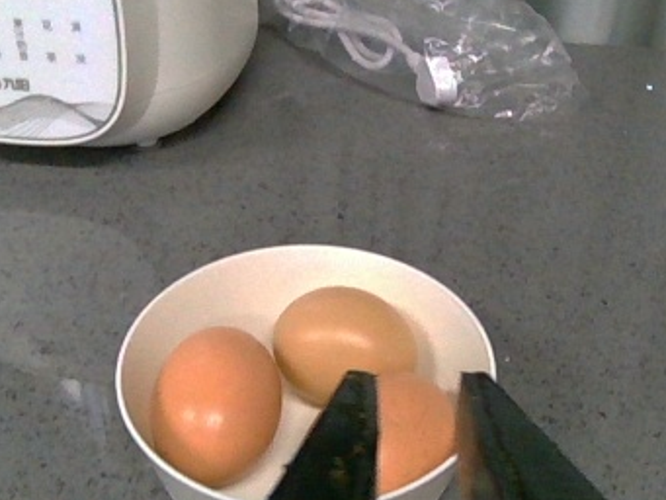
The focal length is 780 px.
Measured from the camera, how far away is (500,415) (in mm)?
88

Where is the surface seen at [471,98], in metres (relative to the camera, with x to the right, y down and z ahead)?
(0.088, -0.096, 0.490)

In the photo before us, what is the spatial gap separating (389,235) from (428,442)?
173 mm

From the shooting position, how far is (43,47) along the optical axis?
1.241 feet

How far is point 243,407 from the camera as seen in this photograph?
0.242 m

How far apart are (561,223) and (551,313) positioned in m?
0.077

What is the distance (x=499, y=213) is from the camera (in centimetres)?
40.7

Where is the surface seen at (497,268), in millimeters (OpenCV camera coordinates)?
(77, 9, 365)

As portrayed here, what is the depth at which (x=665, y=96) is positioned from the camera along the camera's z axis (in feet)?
1.778

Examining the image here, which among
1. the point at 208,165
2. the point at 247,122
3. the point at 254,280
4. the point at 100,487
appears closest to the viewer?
the point at 100,487

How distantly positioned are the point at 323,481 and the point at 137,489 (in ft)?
0.653

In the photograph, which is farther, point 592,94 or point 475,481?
point 592,94

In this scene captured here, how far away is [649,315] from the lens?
33.8cm

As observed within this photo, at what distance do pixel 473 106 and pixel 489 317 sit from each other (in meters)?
0.201

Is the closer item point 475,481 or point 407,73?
point 475,481

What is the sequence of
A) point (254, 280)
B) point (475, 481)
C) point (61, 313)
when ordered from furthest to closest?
point (61, 313) → point (254, 280) → point (475, 481)

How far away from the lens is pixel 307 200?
41.4cm

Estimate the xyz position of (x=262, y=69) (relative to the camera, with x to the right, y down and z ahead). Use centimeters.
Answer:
(-5.1, -13.3, 56.6)

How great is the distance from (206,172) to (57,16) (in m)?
0.114

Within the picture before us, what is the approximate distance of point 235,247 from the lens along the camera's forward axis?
1.232 ft

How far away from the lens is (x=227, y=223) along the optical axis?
392 mm

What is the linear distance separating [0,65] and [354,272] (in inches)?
8.84

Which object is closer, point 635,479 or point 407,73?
point 635,479
